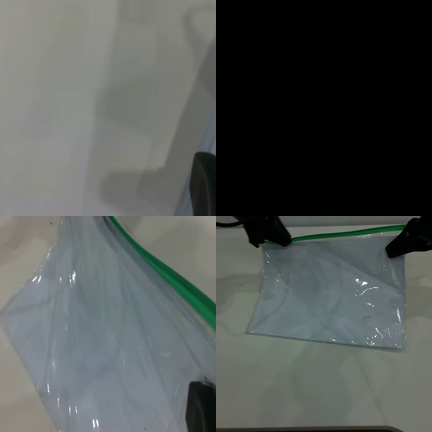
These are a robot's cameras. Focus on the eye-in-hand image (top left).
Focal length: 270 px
* **the spot at <164, 204> camera range:** 0.224 m
* **point-to-point distance the spot at <124, 195>–the spot at <116, 158>:** 0.031 m
* **viewer distance to the spot at <124, 195>:** 0.230 m
* **the spot at <155, 196> observed depth:** 0.226 m
* **spatial distance the spot at <155, 196> to the spot at <164, 204>:** 0.009 m
* **the spot at <116, 158> camera distance:** 0.238 m
